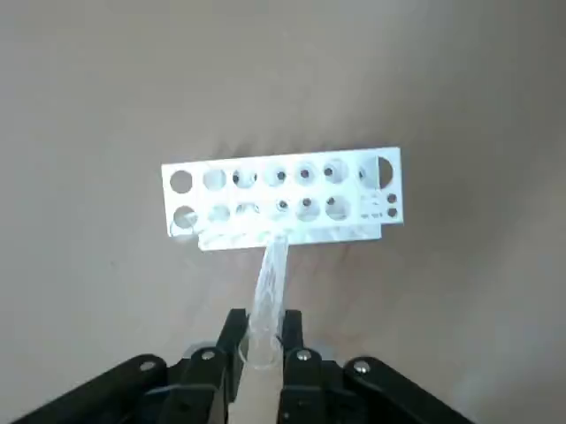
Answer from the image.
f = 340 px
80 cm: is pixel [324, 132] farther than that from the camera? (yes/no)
No
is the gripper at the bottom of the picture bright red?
no, the gripper is black.
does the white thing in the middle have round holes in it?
yes, it has rows of round holes.
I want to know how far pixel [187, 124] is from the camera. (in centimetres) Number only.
40.7
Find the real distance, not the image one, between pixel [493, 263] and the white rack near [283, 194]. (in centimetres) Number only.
27.8
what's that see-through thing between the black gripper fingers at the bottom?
it's a clear tube, like a test tube.
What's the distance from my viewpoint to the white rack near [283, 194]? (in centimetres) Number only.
31.0
